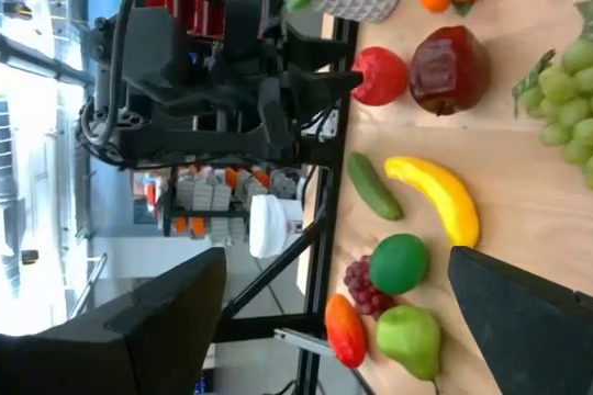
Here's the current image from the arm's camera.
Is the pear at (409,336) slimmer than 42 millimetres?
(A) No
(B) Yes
A
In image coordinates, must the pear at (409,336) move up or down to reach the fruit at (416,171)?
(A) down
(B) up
B
